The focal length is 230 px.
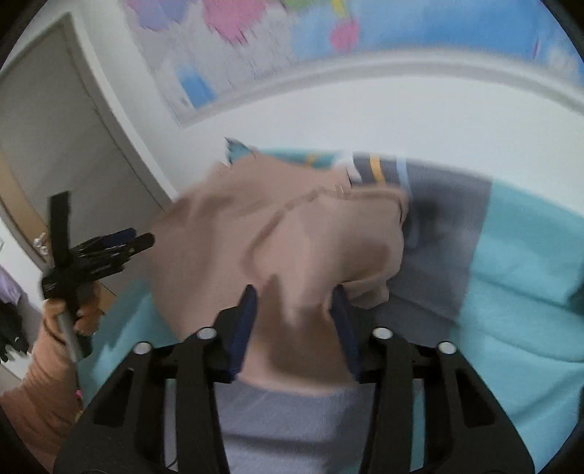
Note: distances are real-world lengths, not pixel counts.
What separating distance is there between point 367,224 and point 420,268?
2.43 inches

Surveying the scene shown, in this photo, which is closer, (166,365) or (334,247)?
(166,365)

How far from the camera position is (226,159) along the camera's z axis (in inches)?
17.25

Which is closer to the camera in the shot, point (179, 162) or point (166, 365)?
point (166, 365)

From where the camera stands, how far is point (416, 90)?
0.125 metres

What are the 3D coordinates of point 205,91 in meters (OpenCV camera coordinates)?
(-0.143, -0.245, 0.297)

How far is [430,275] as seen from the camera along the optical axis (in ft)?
0.500

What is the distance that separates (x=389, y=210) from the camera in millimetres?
162

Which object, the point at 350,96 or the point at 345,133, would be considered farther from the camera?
the point at 345,133

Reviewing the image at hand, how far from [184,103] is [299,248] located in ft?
1.377

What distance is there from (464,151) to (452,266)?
9.3 centimetres

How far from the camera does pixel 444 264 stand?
153 mm

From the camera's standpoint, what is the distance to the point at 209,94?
11.79 inches

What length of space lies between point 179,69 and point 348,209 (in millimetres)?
394

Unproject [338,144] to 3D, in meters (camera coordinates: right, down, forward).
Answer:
(0.052, -0.102, 0.227)

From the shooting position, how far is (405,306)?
0.145m

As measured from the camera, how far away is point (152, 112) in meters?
0.510
